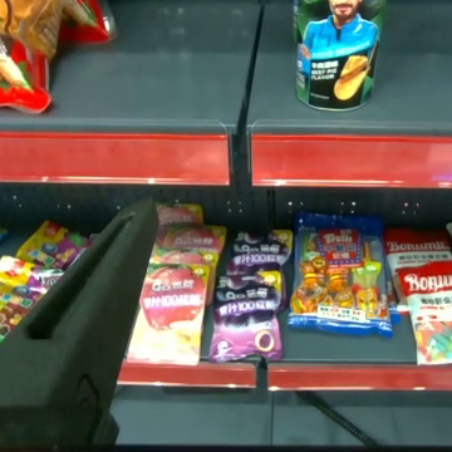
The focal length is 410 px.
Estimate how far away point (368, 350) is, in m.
0.613
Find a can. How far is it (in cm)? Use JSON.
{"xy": [340, 24], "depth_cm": 28.7}
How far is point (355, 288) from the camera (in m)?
0.655
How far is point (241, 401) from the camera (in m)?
0.915
